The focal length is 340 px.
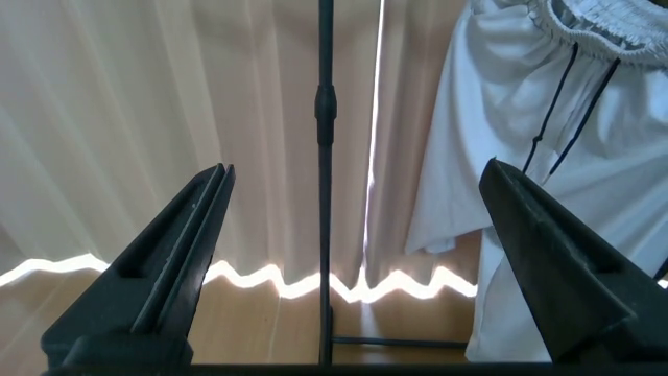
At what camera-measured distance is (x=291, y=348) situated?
112.4 centimetres

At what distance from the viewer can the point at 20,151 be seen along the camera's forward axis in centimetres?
96.9

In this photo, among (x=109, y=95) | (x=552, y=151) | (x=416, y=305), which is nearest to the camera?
(x=552, y=151)

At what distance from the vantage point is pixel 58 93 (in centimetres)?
85.5

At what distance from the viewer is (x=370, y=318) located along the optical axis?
117.4 cm

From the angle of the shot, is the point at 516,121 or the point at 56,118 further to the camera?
the point at 56,118

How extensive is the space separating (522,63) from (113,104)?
0.920 m

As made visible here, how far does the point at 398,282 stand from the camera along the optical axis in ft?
4.012

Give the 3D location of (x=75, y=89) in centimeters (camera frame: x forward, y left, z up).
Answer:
(84.6, 63.9, 25.1)

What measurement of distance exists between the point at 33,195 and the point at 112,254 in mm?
313

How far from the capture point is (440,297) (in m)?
1.229

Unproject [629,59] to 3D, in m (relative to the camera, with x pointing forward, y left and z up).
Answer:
(0.373, -0.330, 0.144)

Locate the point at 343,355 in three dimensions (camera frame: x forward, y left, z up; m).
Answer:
(1.076, -0.042, -0.526)

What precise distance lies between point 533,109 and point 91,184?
3.836ft

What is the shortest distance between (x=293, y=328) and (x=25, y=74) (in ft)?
3.417

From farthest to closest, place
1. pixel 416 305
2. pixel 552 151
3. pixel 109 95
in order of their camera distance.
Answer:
pixel 416 305 → pixel 109 95 → pixel 552 151

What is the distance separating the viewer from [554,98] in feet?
1.509

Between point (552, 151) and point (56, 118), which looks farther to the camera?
point (56, 118)

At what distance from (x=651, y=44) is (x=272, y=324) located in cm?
117.4

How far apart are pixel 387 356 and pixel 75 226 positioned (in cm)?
113.6

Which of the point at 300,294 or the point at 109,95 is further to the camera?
the point at 300,294

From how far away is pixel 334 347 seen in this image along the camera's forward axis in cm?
109.6

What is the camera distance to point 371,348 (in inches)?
43.09
